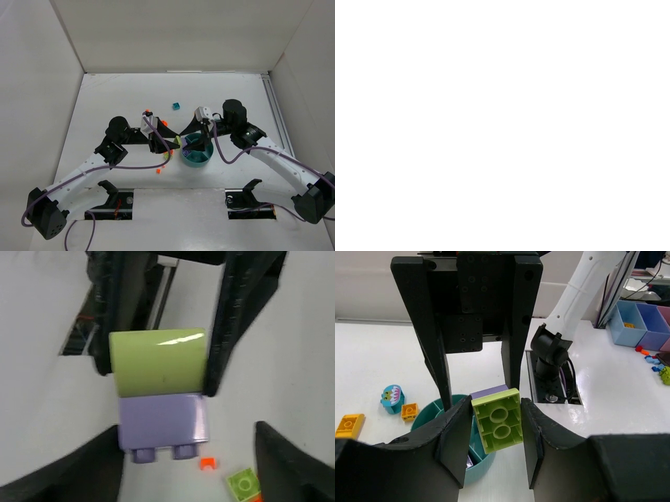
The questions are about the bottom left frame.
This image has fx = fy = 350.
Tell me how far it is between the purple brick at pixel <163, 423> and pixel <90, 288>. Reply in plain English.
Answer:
Around 50.5 centimetres.
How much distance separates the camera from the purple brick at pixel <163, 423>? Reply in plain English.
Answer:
Maybe 12.7 centimetres.
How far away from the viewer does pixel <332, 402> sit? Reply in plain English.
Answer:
Its depth is about 43.1 centimetres.
